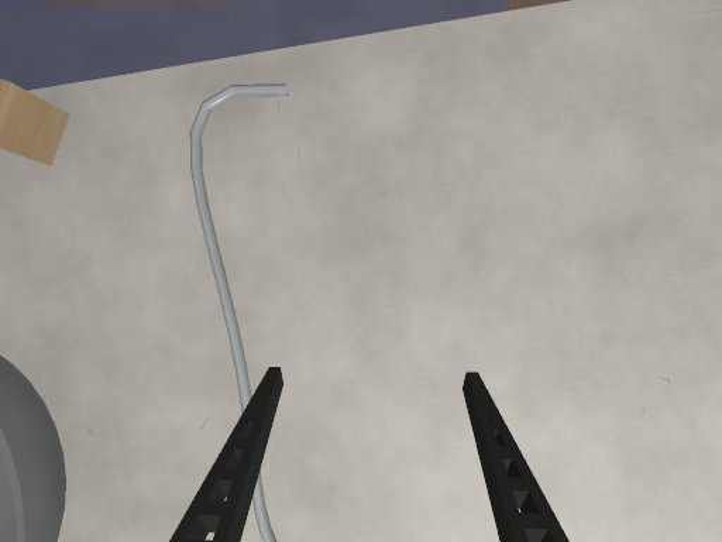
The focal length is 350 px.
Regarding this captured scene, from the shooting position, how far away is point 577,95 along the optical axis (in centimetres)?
17.1

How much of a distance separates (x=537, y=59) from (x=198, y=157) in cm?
17.7

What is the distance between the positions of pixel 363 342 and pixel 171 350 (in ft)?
0.323

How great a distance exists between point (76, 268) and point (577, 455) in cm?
26.8

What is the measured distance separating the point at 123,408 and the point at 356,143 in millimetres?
180

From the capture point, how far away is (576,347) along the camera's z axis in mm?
167

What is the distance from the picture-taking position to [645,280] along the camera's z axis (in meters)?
0.166

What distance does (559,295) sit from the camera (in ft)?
0.550

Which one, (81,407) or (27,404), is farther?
(81,407)

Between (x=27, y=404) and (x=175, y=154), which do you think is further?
(x=175, y=154)

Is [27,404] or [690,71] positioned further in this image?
[690,71]

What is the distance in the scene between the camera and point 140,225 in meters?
0.180

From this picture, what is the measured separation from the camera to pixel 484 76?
0.569 ft

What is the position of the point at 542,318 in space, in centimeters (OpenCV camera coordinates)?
(8.8, 2.3, 16.8)

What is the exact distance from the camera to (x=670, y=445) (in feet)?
0.534

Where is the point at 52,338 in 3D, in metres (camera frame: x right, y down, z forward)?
(-0.161, 0.035, 0.181)

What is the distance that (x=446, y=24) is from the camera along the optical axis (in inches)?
6.90
